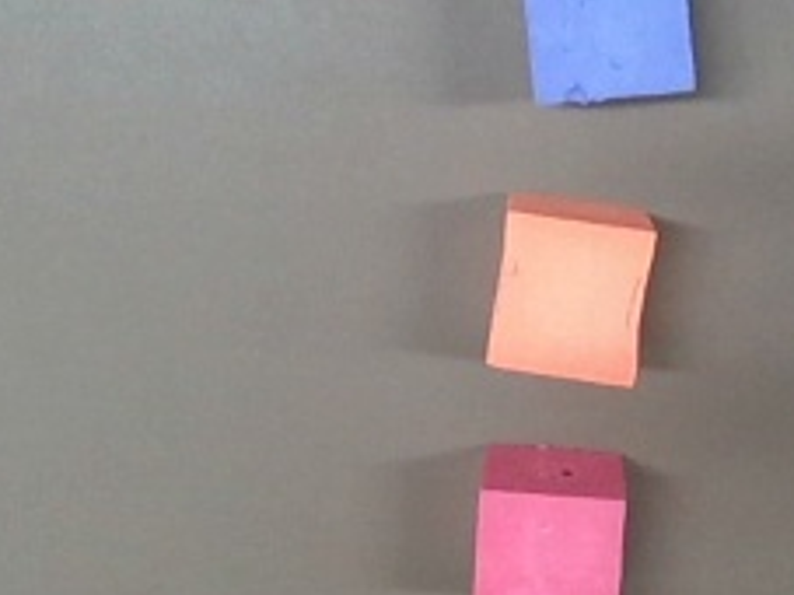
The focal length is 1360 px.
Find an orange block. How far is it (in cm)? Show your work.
Position in the image: (575, 292)
Edge pixels: (498, 279), (646, 302)
Span in the image = √((646 − 498)² + (302 − 279)²) = 150 px
Physical span ≈ 5.9 cm
Distance from the camera = focal length × physical span / span in the image = 1360 × 5.9 / 150 = 53.5 cm
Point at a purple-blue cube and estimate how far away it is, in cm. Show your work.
Position in the image: (606, 19)
Edge pixels: (524, 31), (691, 13)
Span in the image = √((691 − 524)² + (31 − 13)²) = 168 px
Physical span ≈ 6.3 cm
Distance from the camera = focal length × physical span / span in the image = 1360 × 6.3 / 168 = 51.0 cm
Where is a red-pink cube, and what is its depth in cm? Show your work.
Position in the image: (550, 540)
Edge pixels: (478, 533), (627, 546)
Span in the image = √((627 − 478)² + (546 − 533)²) = 150 px
Physical span ≈ 6.1 cm
Distance from the camera = focal length × physical span / span in the image = 1360 × 6.1 / 150 = 55.3 cm
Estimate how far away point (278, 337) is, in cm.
59.9
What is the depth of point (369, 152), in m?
0.582
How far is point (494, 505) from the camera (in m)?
0.552
